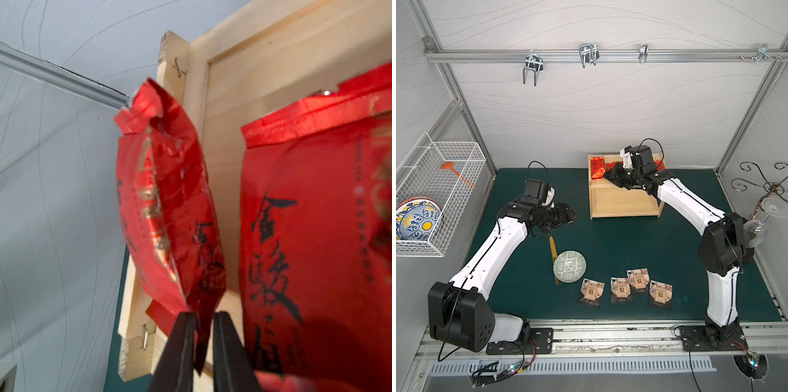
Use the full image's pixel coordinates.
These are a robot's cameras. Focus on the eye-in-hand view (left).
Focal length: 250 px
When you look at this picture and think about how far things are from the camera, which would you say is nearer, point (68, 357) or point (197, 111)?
Point (197, 111).
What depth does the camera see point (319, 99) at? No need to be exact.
78 millimeters.
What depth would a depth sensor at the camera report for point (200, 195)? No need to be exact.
90 millimeters.
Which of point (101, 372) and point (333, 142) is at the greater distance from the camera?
Point (101, 372).
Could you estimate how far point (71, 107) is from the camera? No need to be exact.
586 millimeters.
